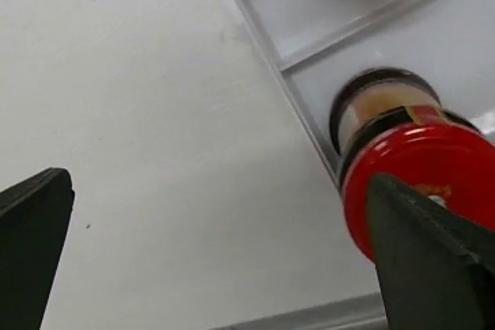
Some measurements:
Tell me if the tool tip is pointed at the brown red-capped jar at [390, 125] with no more than 50 mm of miss. Reply YES or NO.
Answer:
NO.
How much reach is still needed along the approach axis to get level with the brown red-capped jar at [390, 125]? Roughly is fine.
Answer:
52 mm.
